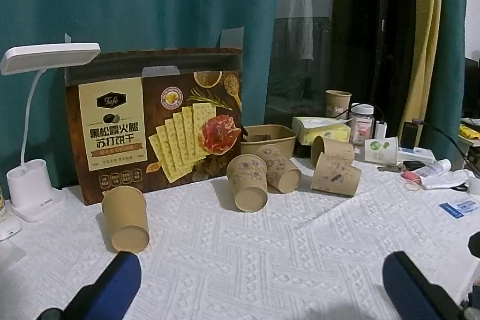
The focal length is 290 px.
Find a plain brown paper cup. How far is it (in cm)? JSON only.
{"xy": [283, 174], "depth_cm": 52.1}
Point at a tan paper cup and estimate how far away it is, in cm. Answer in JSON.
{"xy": [246, 170], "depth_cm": 48.4}
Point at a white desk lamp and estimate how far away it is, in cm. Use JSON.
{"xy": [35, 198], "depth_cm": 40.7}
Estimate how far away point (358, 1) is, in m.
1.154
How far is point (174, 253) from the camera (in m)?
0.369
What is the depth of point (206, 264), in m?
0.357
